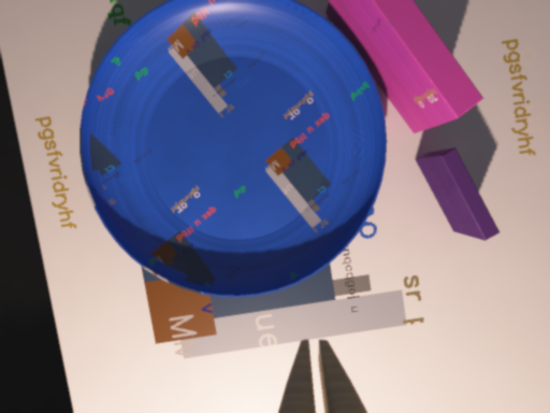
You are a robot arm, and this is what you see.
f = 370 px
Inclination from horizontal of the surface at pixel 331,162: 19 degrees
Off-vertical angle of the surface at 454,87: 90 degrees
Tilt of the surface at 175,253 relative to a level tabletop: 29 degrees
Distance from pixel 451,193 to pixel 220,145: 18 cm
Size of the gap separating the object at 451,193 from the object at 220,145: 3 cm
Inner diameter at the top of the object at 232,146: 23 cm
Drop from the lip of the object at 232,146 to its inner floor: 3 cm
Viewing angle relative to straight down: 4 degrees
